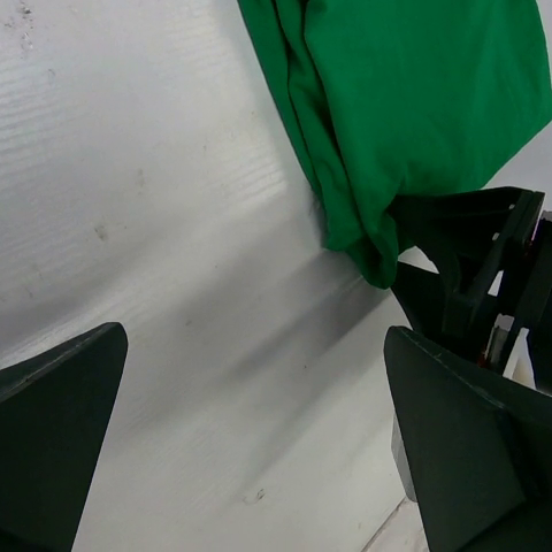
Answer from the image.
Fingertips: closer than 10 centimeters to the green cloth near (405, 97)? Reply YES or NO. NO.
